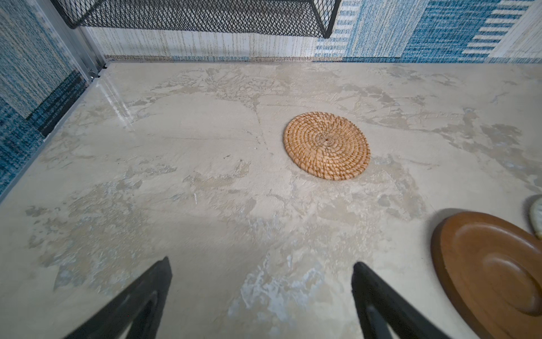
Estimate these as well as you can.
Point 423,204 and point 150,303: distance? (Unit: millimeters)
Close to 242mm.
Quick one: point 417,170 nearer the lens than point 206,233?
no
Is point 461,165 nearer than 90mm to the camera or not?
no
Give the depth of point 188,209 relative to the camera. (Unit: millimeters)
About 183mm.
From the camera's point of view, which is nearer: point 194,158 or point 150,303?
Point 150,303 is nearer.
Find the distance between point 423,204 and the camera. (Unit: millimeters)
Somewhere near 194mm.
